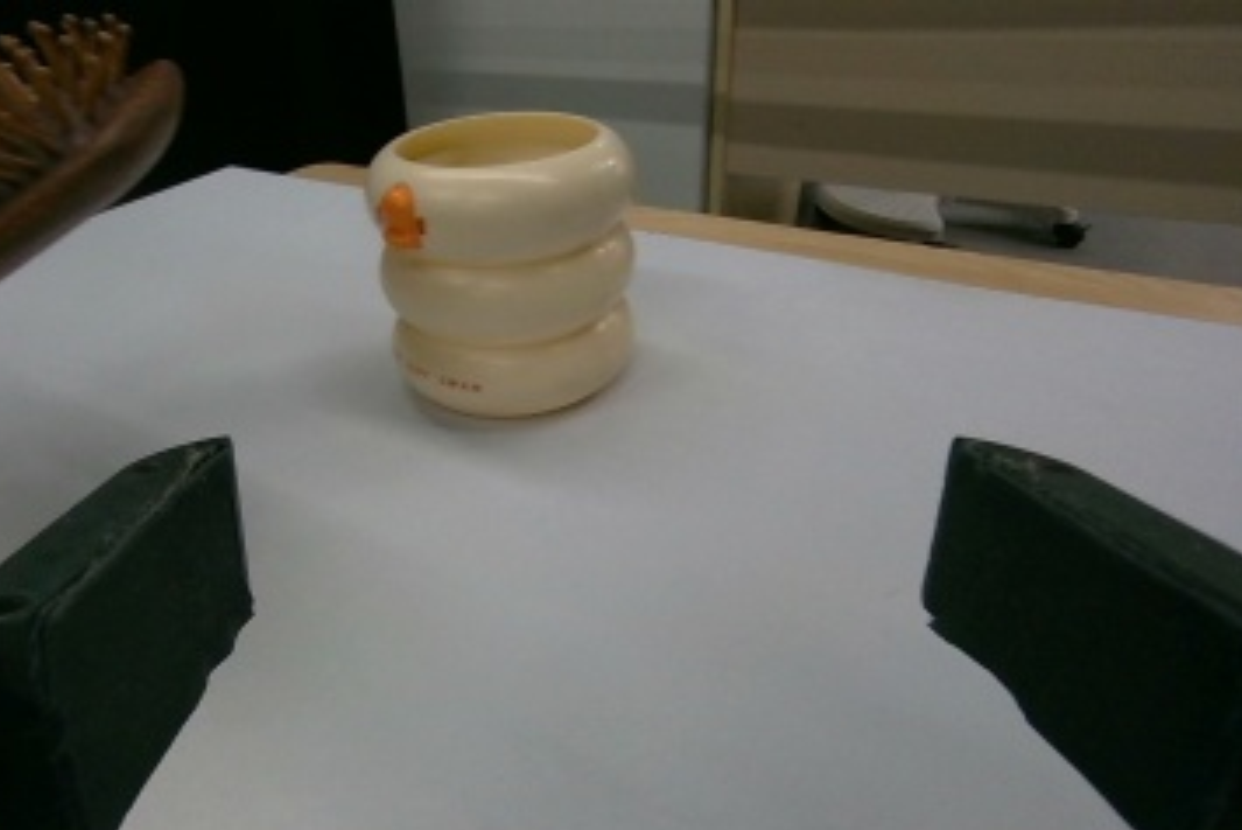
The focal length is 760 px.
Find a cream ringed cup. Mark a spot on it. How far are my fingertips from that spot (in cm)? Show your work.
Where the fingertips would meet: pixel (575, 464), depth ≈ 11.2 cm
Cream ringed cup: pixel (509, 274), depth ≈ 26.8 cm
Forward = object depth − fingertip depth = 26.8 − 11.2 = 15.6 cm
Right of the fingertips ≈ -1.1 cm
Down from the fingertips ≈ -5.7 cm
Distance = √(forward² + right² + down²) = √(15.6² + (-1.1)² + (-5.7)²) = 16.6 cm
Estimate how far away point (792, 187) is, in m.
1.837
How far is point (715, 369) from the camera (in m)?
0.324
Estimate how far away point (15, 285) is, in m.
0.472
